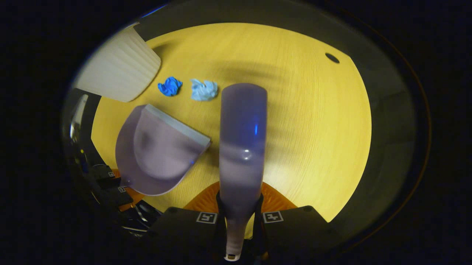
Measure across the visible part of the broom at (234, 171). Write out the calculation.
Actual size ≈ 3.5 cm
Opposite edges: (219, 171), (263, 173)
Size in pixels = √((263 - 219)² + (173 - 171)²) = 44 px
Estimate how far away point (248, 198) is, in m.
0.086
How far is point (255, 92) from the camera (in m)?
0.082
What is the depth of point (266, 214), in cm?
6.6
